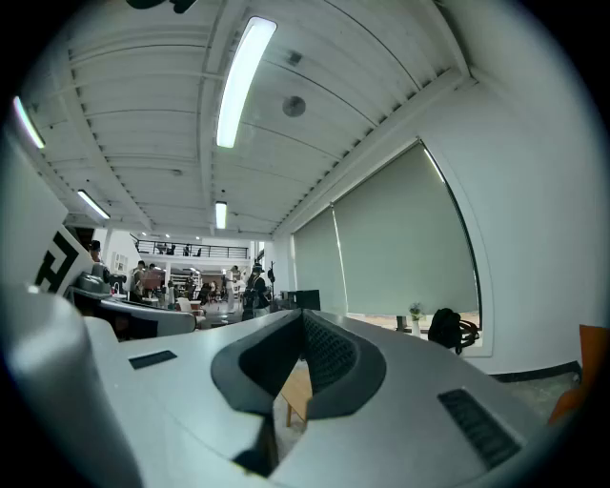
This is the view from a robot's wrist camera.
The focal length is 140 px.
**depth of pixel (208, 224) relative to pixel (251, 130), how much more
Answer in a sentence.**
I'd say 208 centimetres.

**depth of pixel (327, 269) relative to pixel (402, 322), how much more
Answer in a sentence.**
I'd say 124 centimetres.

**depth of pixel (217, 232) relative to pixel (246, 127), how much more
Answer in a sentence.**
I'd say 247 centimetres.

**distance camera pixel (415, 159)
Answer in a sentence.**
I'd say 130 centimetres.

